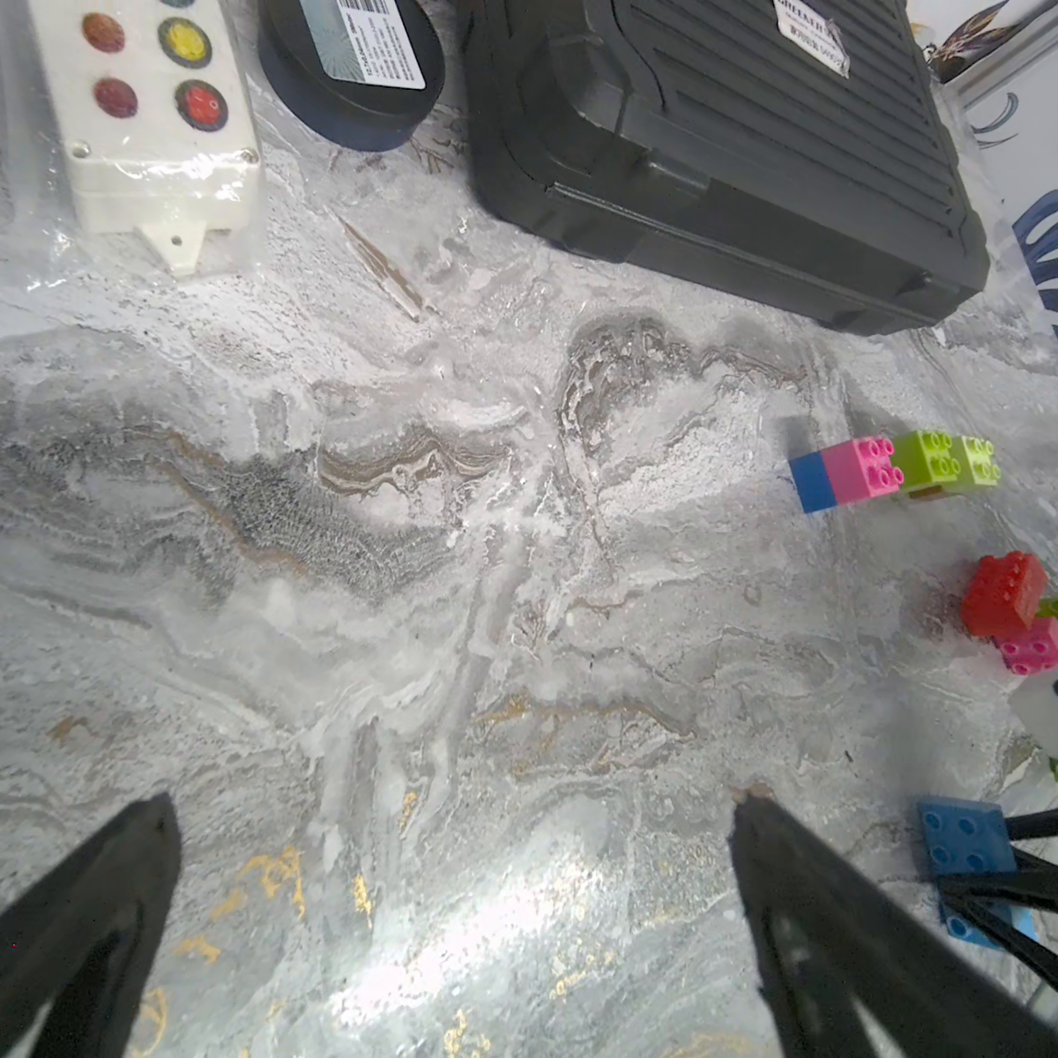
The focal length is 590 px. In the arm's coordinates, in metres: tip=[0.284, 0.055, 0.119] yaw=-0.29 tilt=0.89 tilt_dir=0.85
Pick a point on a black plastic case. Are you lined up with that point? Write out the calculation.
Black plastic case: at (671, 141)
Where the gripper would land if lowered straight down: (297, 773)
Gap right in the image: about 0.119 m
Gap up in the image: about 0.230 m
Image right, in the arm's axes = (cos(yaw), sin(yaw)) = (cos(-0.29), sin(-0.29)) = (0.958, -0.286)
Image up, in the arm's axes = (-sin(yaw), cos(yaw)) = (0.286, 0.958)
Move = gap right * image right + gap up * image up = 0.119 * (0.958, -0.286) + 0.230 * (0.286, 0.958) = (0.180, 0.186) m
Target = tip + move = (0.284, 0.055) + (0.180, 0.186) = (0.464, 0.241) m
Distance to move = sqrt(0.180^2 + 0.186^2) = 0.259 m
Lined up (within 0.02 m)? 0.259 >= 0.02, so no
